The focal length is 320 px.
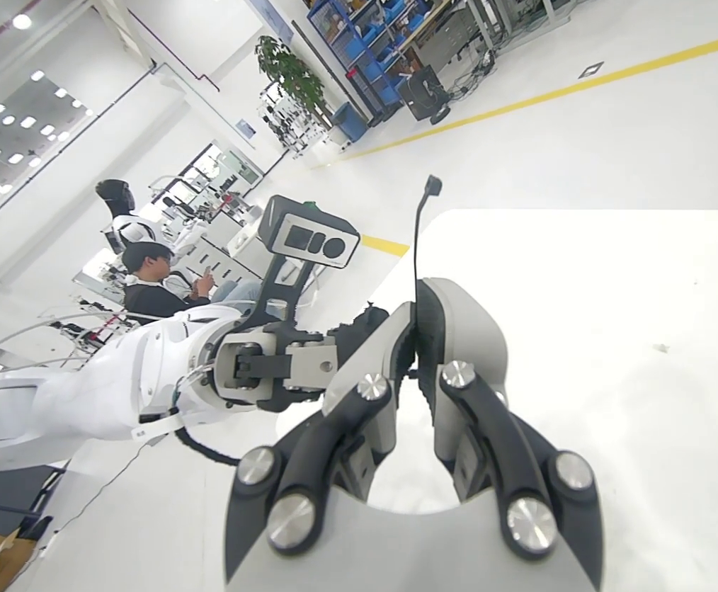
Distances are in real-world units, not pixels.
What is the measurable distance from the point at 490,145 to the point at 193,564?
3.06m

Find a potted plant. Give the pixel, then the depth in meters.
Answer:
(287,74), 4.591 meters

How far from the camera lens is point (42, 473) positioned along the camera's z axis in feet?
13.99

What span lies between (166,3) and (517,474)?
7.21m

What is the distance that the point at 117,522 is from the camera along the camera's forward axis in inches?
104.54

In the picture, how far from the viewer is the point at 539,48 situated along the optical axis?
8.522ft

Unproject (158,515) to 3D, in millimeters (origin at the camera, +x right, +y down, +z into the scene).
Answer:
(-1247, 1416, 2297)

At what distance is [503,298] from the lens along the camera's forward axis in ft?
1.40

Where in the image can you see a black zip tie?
(416,253)

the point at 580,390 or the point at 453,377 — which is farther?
the point at 580,390

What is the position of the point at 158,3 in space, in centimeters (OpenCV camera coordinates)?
(-278.4, -420.4, 518.2)

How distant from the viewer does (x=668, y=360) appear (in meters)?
0.24

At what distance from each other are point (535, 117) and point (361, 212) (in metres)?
1.69

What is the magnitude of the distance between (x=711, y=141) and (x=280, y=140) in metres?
5.80

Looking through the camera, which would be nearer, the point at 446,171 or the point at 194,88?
the point at 446,171

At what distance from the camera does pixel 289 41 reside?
4431 millimetres

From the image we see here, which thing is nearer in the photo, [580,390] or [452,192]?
[580,390]

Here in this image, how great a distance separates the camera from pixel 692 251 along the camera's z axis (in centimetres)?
27.7

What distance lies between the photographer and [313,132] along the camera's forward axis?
5527 mm
